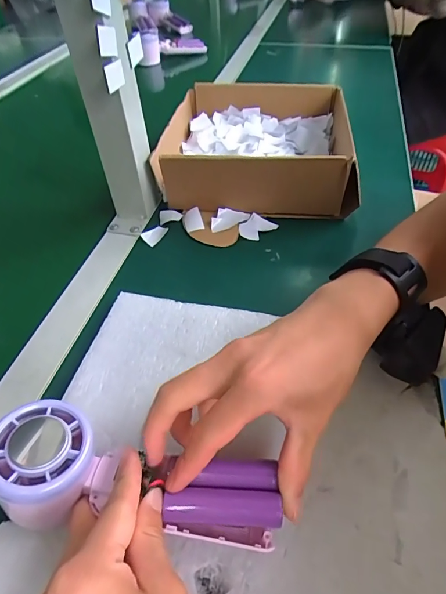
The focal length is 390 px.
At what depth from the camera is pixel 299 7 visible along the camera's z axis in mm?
1044

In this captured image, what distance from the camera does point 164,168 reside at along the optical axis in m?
0.413

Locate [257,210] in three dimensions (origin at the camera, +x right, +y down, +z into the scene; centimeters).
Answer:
(3.9, -9.9, 44.1)

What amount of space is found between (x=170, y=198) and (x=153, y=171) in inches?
1.42

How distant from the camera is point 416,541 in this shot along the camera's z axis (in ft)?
0.729

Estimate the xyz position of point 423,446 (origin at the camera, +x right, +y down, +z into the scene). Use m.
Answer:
(0.133, 0.099, 0.257)

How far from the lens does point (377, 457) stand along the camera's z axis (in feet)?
0.835

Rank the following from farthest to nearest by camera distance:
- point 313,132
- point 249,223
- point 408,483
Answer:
point 313,132 → point 249,223 → point 408,483

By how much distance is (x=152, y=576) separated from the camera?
0.571ft

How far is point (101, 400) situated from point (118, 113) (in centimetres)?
26.2

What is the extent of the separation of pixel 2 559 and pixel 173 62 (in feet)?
2.924

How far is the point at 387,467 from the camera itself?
0.820 feet

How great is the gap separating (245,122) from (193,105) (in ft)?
0.257

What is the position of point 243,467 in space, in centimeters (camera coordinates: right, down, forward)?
(1.2, 10.1, 23.0)

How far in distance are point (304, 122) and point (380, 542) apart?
49.1cm

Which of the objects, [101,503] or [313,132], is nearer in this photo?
[101,503]

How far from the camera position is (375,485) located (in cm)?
24.3

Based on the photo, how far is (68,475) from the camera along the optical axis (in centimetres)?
20.8

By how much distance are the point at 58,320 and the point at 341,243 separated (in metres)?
0.302

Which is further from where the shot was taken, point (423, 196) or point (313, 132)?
point (423, 196)

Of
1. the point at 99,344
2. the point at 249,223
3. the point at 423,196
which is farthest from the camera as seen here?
the point at 423,196

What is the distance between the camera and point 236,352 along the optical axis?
0.217 m
